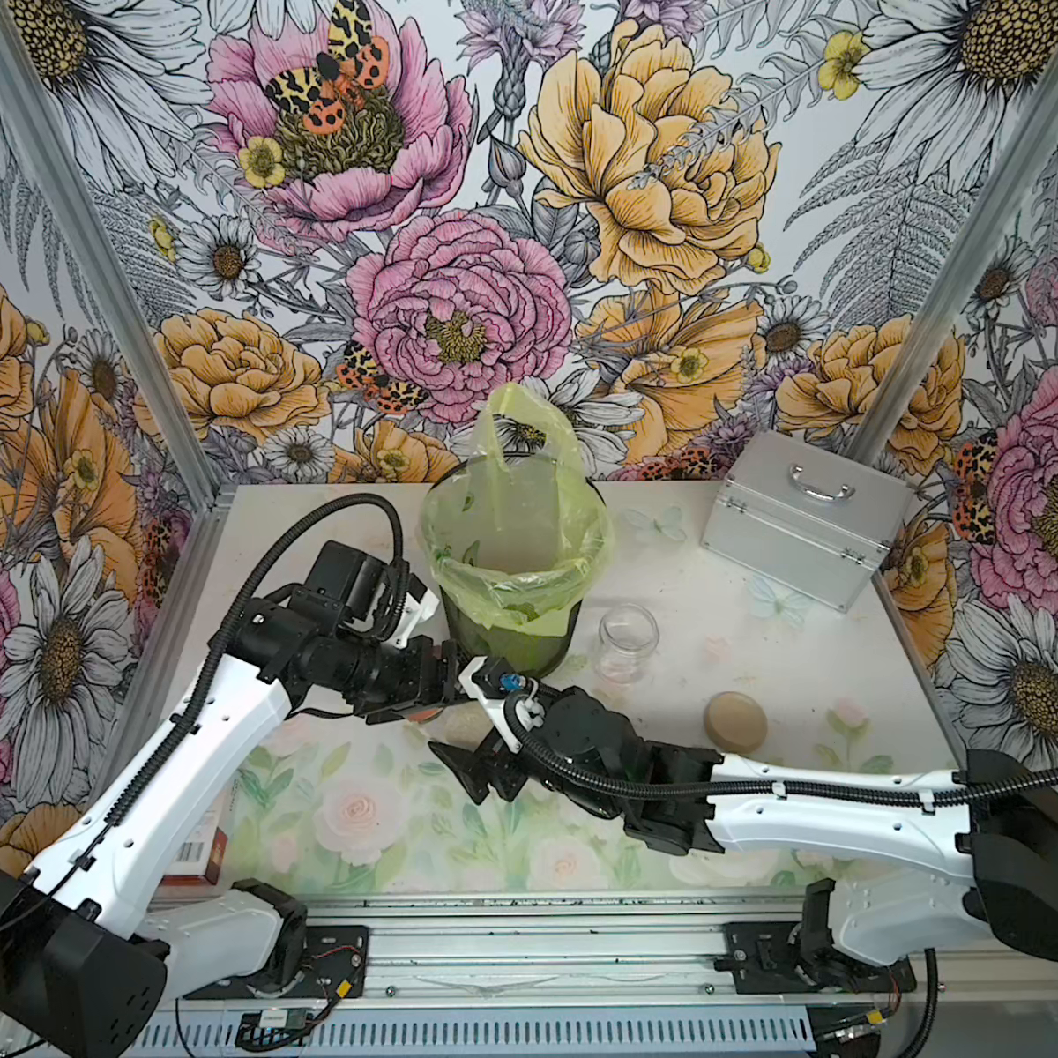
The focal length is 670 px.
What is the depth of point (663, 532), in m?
1.174
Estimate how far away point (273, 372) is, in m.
1.088
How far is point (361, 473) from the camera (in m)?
1.258
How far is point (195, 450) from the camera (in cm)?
118.5
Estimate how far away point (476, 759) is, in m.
0.640
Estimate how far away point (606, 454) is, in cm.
122.9
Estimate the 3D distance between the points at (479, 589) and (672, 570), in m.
0.486
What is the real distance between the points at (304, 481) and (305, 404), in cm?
18.2
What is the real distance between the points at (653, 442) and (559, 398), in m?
0.202
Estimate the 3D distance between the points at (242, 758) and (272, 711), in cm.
4.0
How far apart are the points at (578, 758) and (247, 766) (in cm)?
55.2
